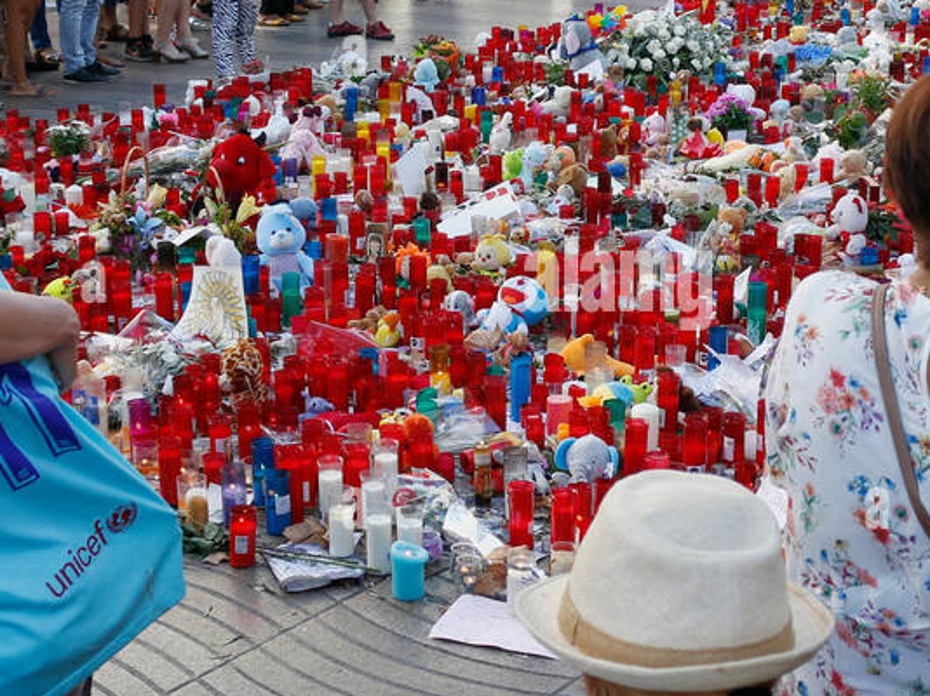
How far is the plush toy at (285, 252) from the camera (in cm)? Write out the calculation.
Opposite edges: (282, 202), (302, 287)
Real size ~ 33.2 cm
Size in the image = sqrt((302 - 282)**2 + (287 - 202)**2) = 87 px
Focal length ~ 1760 px
Distance from the camera = focal length * real size / size in the image = 1760 * 33.2 / 87 = 671.6 cm
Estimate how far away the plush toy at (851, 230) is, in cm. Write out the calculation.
Opposite edges: (847, 190), (855, 261)
Real size ~ 28.6 cm
Size in the image = sqrt((855 - 847)**2 + (261 - 190)**2) = 71 px
Distance from the camera = focal length * real size / size in the image = 1760 * 28.6 / 71 = 709.0 cm
